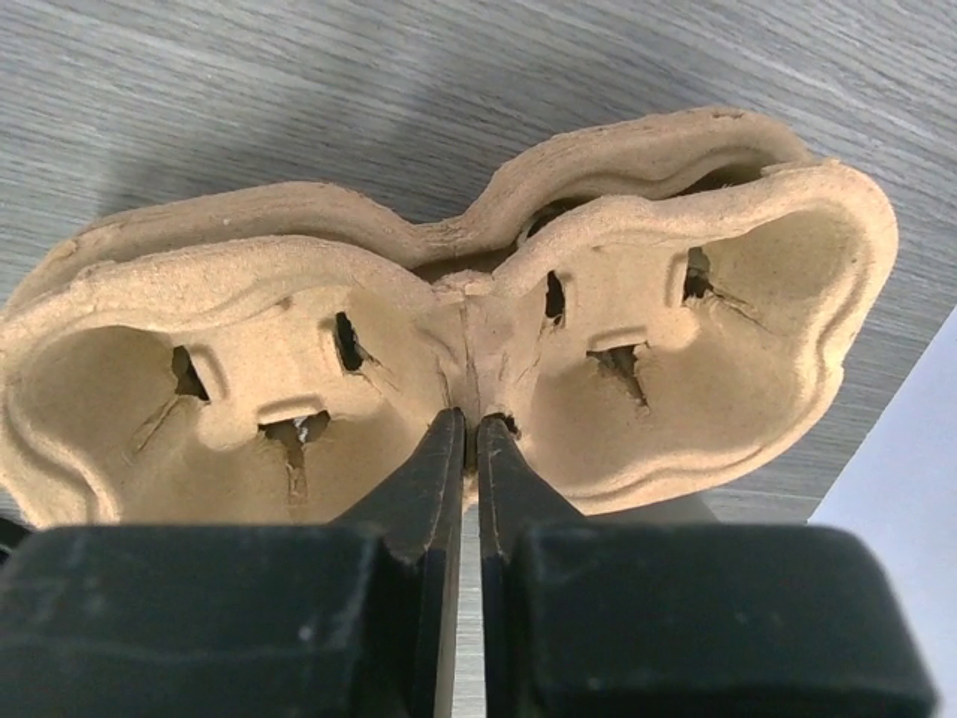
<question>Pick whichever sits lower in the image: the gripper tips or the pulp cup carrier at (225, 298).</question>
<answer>The gripper tips.</answer>
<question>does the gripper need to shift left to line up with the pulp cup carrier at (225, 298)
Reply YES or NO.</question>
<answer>YES</answer>
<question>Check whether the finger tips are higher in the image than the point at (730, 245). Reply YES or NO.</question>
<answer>NO.</answer>
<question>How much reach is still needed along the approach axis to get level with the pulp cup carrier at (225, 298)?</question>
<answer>Roughly 0.006 metres.</answer>
